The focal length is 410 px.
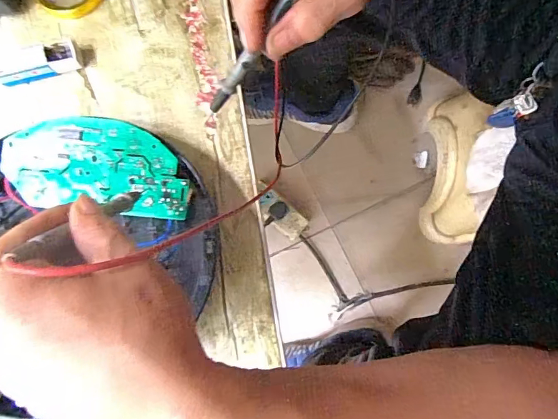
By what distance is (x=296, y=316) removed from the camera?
799 mm

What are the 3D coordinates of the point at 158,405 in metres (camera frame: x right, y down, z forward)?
(-0.045, 0.073, 0.158)

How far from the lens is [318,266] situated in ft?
2.667

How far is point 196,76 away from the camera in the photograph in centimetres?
37.4

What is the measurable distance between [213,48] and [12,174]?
19.8cm

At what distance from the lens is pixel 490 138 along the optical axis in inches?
21.14

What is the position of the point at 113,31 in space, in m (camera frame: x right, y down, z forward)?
(-0.155, -0.168, 0.383)

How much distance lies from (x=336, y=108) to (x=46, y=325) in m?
0.675

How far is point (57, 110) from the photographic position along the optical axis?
38.0 centimetres

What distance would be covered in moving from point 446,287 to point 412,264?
0.248 ft

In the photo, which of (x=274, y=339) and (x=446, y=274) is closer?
(x=274, y=339)

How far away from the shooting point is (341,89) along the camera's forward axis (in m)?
0.745

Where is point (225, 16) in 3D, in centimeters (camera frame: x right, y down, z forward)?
(-5.0, -18.3, 38.1)

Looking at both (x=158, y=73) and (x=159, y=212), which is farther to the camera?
(x=158, y=73)

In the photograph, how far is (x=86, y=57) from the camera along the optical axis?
379mm

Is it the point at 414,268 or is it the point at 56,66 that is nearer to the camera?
the point at 56,66

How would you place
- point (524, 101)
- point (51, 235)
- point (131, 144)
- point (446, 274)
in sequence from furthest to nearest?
point (446, 274)
point (524, 101)
point (131, 144)
point (51, 235)

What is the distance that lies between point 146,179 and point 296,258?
0.520m

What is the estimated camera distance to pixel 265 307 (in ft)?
1.139

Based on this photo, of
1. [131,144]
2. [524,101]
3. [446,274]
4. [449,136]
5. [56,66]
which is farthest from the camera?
[446,274]

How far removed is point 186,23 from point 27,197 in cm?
20.5

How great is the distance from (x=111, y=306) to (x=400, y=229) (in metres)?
0.724

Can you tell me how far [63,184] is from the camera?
32.9 cm
